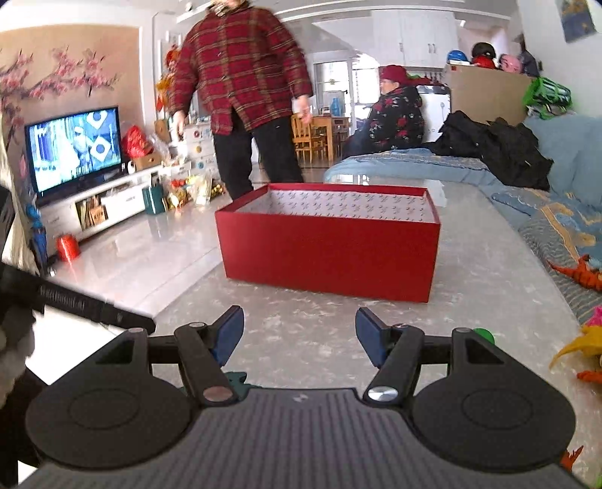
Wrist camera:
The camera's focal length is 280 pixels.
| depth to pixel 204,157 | 3.029 m. |
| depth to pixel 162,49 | 2.453 m. |
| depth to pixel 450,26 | 2.287 m. |
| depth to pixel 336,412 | 0.051 m. |
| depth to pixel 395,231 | 0.306 m. |
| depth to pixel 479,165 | 1.238 m. |
